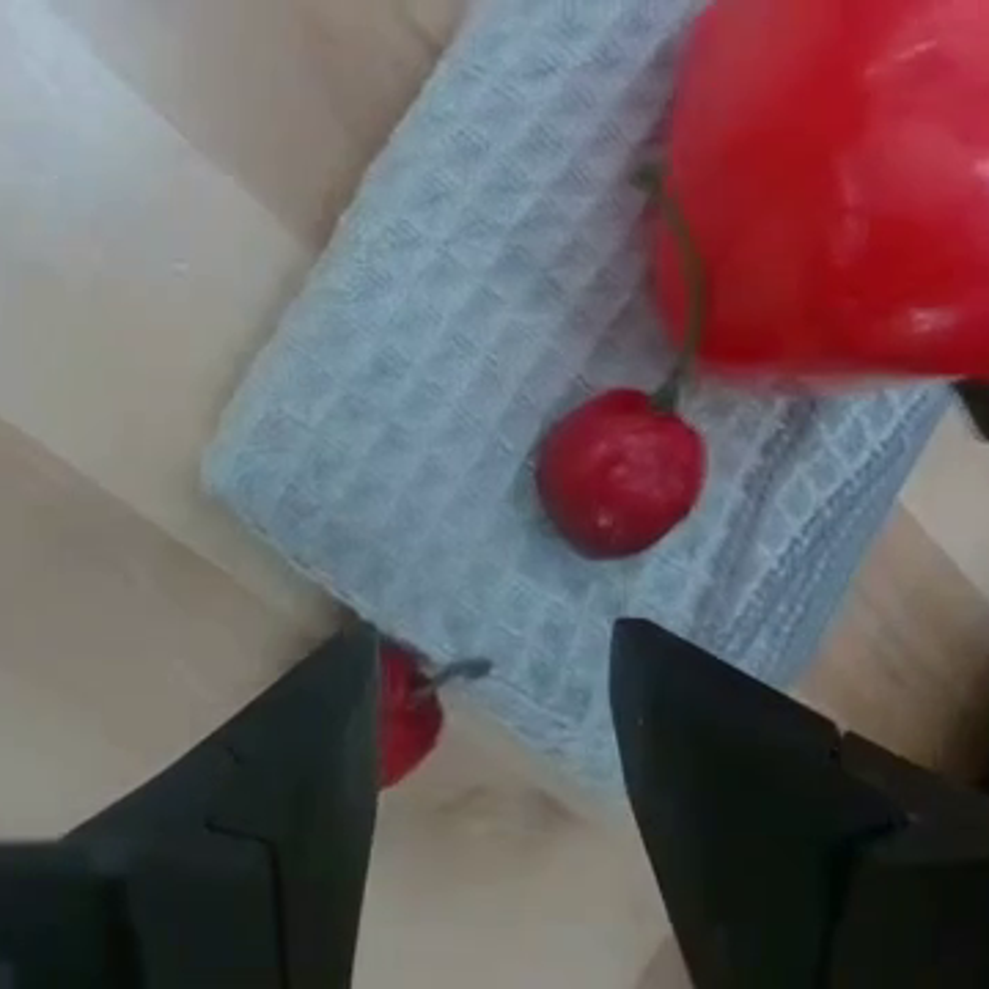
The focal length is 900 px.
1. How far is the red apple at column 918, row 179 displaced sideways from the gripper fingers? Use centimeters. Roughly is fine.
4 centimeters to the right.
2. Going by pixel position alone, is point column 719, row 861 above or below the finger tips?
Below.
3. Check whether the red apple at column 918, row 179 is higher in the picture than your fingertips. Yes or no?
Yes.
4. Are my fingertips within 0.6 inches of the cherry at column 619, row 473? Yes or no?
No.
